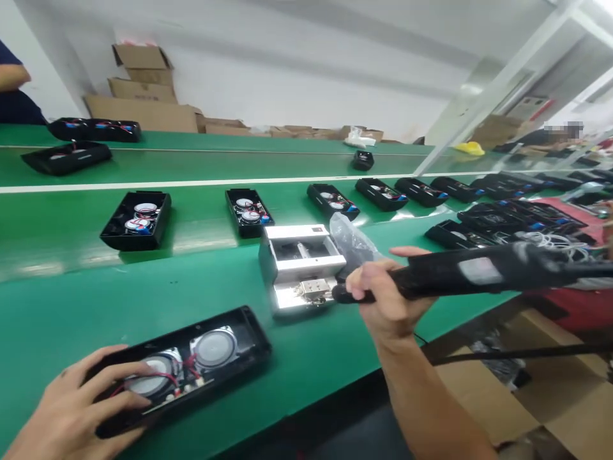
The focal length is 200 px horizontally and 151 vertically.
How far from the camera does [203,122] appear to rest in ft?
7.303

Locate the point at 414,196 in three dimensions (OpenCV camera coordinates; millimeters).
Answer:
(488, -203, 955)

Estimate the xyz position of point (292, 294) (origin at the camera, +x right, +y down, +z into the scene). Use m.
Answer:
(-0.025, 0.150, 0.345)

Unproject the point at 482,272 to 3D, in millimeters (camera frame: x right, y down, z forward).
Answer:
(114, 37, 138)

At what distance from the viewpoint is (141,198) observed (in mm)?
510

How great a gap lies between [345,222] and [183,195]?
57.3 cm

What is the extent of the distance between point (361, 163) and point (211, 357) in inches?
47.98

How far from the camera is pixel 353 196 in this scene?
923 millimetres

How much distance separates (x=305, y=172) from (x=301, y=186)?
473 mm

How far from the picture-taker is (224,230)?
553mm

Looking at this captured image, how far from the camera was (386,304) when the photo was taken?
0.184 metres

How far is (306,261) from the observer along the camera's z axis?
0.331m

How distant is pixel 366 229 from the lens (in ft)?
2.904

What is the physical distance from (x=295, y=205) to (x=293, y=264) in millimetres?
473

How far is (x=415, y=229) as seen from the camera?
83.9 centimetres

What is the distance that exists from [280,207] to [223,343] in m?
0.561

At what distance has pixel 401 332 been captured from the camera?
20.0 centimetres

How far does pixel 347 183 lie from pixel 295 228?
0.606m
